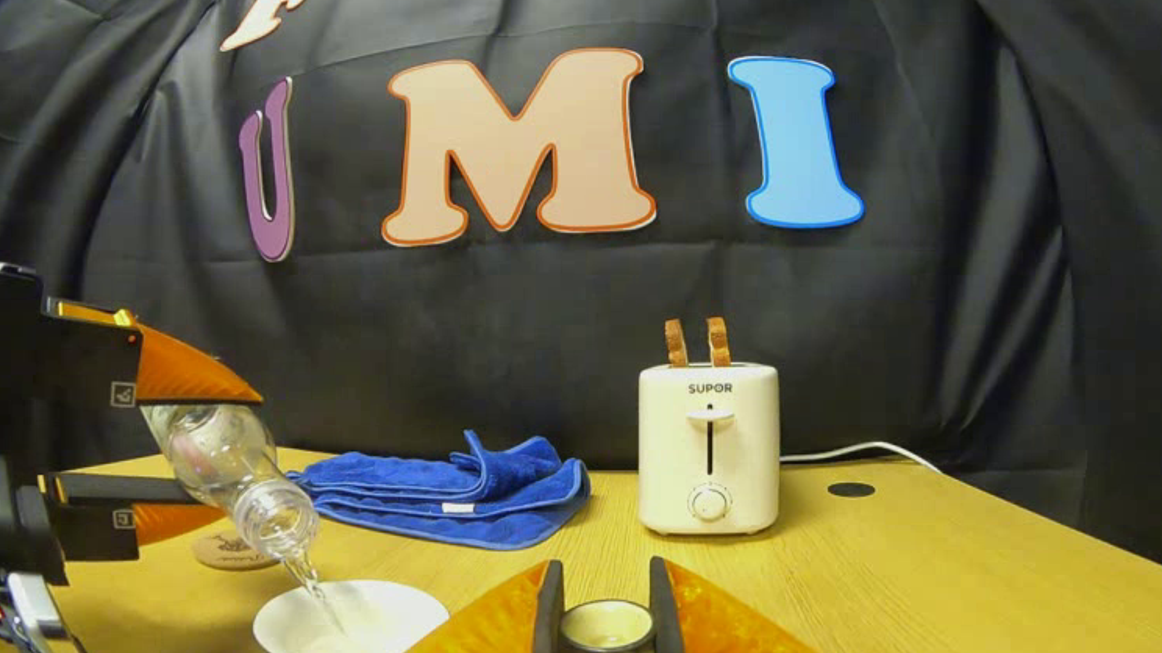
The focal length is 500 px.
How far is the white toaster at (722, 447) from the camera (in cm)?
44.2
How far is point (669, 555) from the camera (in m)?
0.39
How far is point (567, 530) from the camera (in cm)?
46.2
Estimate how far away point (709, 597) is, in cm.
11.6
